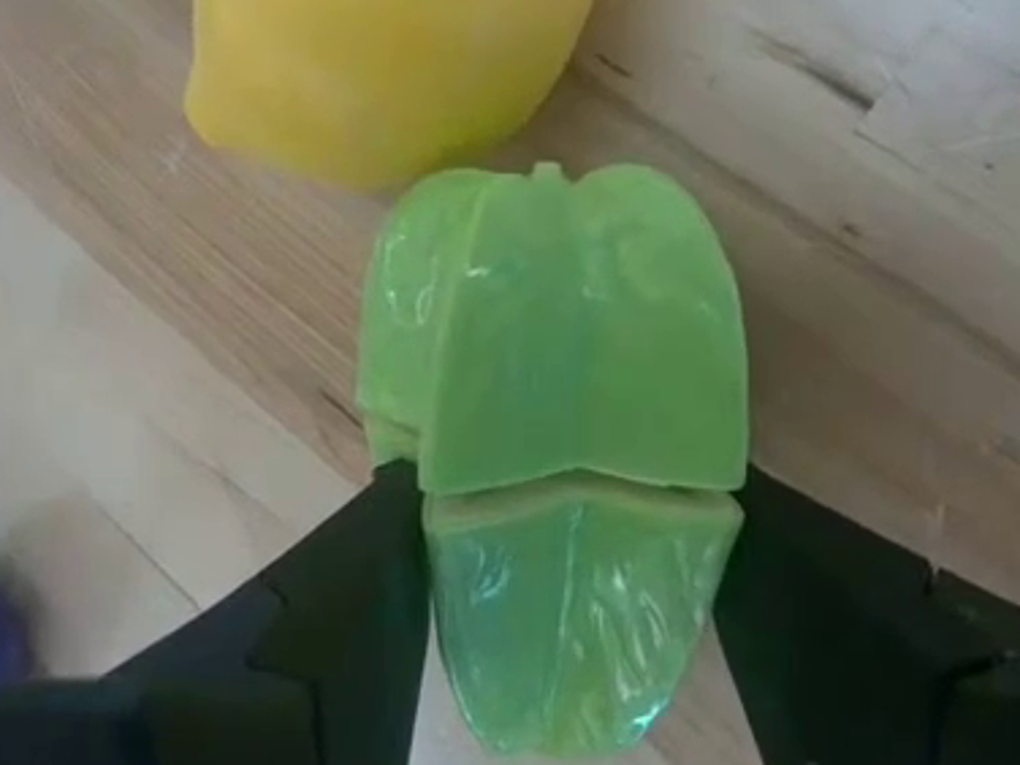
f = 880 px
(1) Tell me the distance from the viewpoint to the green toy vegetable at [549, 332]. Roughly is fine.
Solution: Estimated at 9 centimetres.
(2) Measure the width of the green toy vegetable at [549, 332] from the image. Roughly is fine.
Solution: Around 3 centimetres across.
